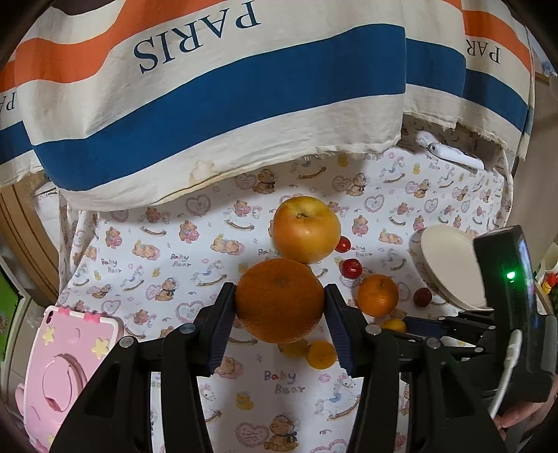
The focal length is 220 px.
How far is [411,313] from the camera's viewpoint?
0.713 ft

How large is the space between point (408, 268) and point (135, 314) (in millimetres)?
387

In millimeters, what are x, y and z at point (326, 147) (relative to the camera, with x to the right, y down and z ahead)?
(45, -78, 181)

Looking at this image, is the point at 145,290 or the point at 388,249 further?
the point at 388,249

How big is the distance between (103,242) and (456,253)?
60.3 cm

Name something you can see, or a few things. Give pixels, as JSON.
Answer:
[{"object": "pink case", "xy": [66, 366]}]

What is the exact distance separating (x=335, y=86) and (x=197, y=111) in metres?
0.126

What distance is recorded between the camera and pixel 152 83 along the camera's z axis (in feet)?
0.464

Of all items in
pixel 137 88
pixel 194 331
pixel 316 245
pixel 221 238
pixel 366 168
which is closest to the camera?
pixel 194 331

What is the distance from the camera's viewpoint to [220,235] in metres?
0.304

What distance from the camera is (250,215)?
0.303 meters

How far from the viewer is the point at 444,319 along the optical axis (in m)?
0.150

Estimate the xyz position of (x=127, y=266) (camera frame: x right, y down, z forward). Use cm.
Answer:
(-23.9, 5.3, 27.8)

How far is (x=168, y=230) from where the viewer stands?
0.287 m

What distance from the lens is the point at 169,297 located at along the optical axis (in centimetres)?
23.5

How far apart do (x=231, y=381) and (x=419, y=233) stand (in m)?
0.382

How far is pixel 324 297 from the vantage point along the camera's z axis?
0.112 meters

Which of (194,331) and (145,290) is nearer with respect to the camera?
(194,331)
